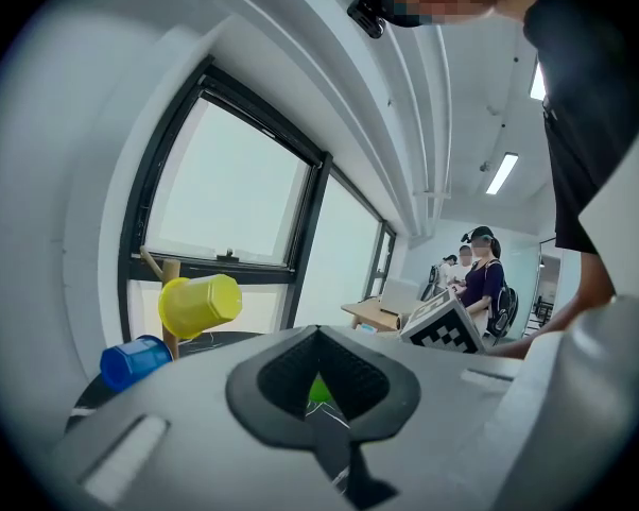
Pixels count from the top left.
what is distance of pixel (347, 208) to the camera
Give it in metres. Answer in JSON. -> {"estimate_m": 1.555}
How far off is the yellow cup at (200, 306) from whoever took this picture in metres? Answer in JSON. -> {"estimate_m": 0.129}
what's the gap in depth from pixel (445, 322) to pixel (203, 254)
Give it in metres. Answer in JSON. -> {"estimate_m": 0.544}
